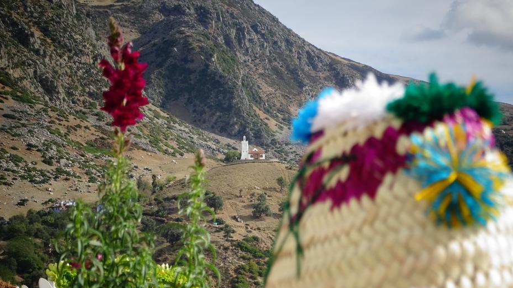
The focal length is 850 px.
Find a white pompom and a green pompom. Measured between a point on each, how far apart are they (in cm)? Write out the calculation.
White pompom: at (356, 103), depth ≈ 66.3 cm
Green pompom: at (443, 102), depth ≈ 63.8 cm
Offset in the image plane ≈ 6.2 cm
Depth offset = 66.3 − 63.8 = 2.5 cm
Distance = √(offset in the image plane² + depth offset²) = √(6.2² + 2.5²) = 6.7 cm
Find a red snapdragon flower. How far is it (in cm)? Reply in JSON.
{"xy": [123, 82], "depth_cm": 111.1}
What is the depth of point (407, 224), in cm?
61.4
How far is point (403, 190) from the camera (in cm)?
62.5
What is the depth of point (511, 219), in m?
0.628
